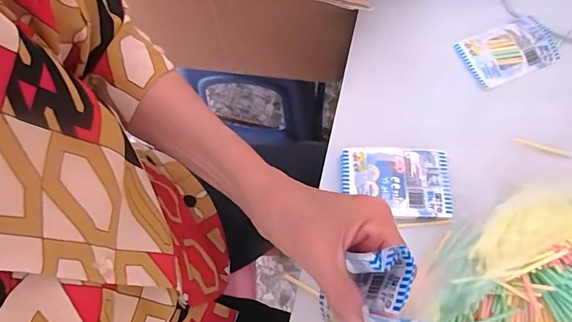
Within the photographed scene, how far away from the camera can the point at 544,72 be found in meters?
0.469

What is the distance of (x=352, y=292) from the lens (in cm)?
25.3

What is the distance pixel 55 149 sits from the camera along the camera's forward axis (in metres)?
0.238

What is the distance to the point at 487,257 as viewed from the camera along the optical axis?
36.2 cm

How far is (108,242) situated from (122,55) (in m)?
0.153

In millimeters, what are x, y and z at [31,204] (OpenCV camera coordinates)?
(-137, 23, 221)

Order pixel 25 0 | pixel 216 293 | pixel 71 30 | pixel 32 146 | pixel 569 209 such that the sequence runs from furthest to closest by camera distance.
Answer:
pixel 216 293, pixel 569 209, pixel 71 30, pixel 25 0, pixel 32 146

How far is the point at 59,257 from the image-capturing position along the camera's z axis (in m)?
0.226

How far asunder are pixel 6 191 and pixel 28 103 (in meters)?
0.049

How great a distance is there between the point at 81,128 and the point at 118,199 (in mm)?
53

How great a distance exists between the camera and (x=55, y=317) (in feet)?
0.733

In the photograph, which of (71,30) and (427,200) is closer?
(71,30)

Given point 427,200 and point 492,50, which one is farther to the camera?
point 492,50

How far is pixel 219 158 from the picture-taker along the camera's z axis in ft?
1.001

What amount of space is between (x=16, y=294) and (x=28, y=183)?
0.057 metres

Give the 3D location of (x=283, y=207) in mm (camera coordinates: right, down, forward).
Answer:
(-2, 30, 266)

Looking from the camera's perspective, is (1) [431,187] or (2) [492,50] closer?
(1) [431,187]

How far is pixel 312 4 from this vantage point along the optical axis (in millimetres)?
540

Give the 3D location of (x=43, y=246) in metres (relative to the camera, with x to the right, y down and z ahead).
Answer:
(-0.129, 0.046, 0.219)

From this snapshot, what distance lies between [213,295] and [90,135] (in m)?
0.257

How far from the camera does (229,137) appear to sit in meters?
0.311

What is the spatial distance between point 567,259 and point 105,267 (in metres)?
0.373

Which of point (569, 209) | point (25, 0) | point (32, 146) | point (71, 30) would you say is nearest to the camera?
point (32, 146)
